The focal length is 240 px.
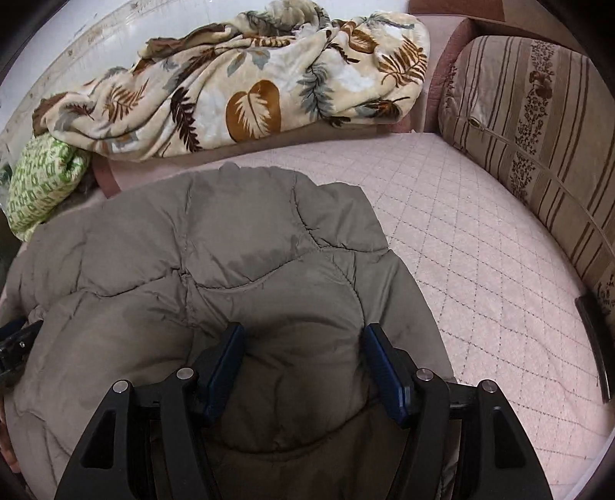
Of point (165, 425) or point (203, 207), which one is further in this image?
point (203, 207)

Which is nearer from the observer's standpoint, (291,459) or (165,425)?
(165,425)

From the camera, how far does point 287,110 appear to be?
34.1cm

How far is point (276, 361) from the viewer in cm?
11.3

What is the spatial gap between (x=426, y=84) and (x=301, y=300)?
1.817ft

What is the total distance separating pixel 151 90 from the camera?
321 mm

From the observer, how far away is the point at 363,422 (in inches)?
3.63

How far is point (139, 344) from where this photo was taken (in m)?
0.106

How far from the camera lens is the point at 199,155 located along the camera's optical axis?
41.4 cm

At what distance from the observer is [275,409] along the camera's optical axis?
10.0cm

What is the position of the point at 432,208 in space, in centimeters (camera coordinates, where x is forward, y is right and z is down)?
(26.1, 16.3, -7.2)

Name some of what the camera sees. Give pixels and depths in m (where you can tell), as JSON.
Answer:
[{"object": "leaf-print blanket", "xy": [238, 92], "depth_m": 0.337}, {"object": "striped brown cushion", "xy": [538, 131]}, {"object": "pink bed cover", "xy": [481, 250], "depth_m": 0.214}]

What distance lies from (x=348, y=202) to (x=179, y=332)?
14.5 cm

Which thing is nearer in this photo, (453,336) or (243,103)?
(453,336)

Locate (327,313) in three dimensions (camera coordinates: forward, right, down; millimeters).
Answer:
(122, 12, 25)

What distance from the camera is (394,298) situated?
130 mm

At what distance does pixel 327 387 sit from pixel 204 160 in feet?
1.558

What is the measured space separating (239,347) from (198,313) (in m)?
0.047
